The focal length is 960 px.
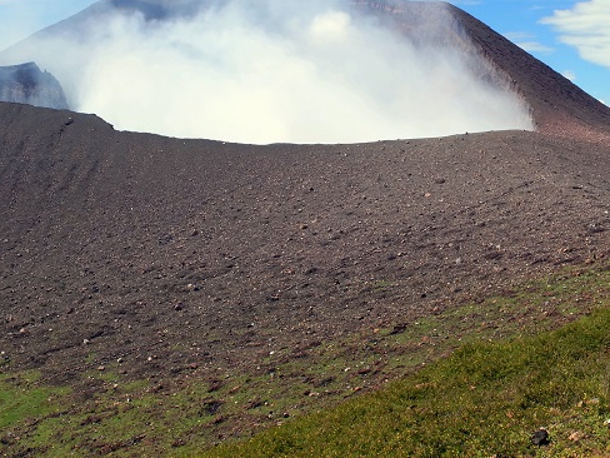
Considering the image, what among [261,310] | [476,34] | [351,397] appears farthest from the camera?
[476,34]

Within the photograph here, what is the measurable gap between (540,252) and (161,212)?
46.4 feet

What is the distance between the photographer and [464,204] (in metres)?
25.6

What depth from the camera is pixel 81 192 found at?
3455 centimetres

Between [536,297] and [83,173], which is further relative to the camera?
[83,173]

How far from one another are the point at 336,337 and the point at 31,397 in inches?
248

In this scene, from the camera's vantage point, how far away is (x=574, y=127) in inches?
1684

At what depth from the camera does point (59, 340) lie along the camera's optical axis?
76.3ft

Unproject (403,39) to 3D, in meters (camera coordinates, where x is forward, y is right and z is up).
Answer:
(58.36, 5.98, 11.54)

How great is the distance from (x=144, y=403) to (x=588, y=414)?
34.4 ft

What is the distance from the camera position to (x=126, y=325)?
23.1 metres

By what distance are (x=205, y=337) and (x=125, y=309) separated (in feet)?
12.2

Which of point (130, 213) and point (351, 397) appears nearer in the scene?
point (351, 397)

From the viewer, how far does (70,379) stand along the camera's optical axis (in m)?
20.7

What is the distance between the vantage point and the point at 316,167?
1272 inches

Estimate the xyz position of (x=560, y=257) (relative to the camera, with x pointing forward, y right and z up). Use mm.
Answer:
(19891, 5401, -600)

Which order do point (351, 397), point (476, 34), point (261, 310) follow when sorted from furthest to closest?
point (476, 34) > point (261, 310) > point (351, 397)

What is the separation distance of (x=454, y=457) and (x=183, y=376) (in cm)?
1056

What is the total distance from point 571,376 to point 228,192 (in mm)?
21534

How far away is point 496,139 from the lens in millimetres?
31684

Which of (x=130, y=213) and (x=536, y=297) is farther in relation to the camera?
(x=130, y=213)

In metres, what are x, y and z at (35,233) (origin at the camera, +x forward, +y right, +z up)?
(31.80, -8.29, -0.13)

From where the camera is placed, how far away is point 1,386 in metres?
21.4
